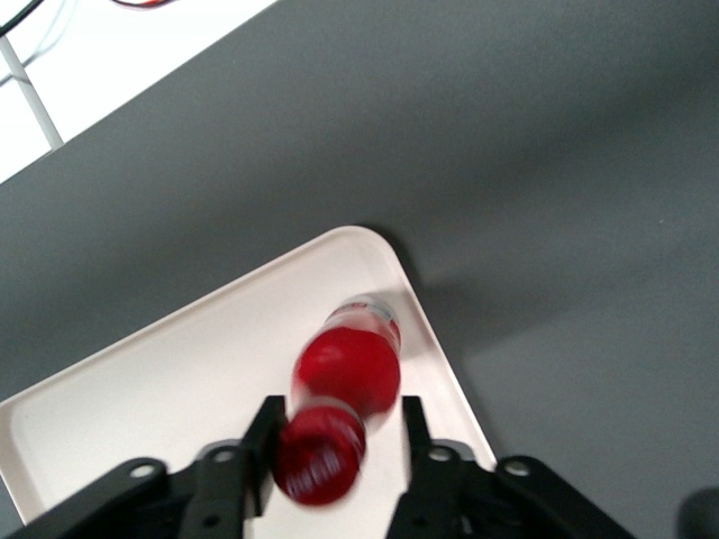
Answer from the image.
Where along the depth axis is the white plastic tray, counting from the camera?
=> 33.3 cm.
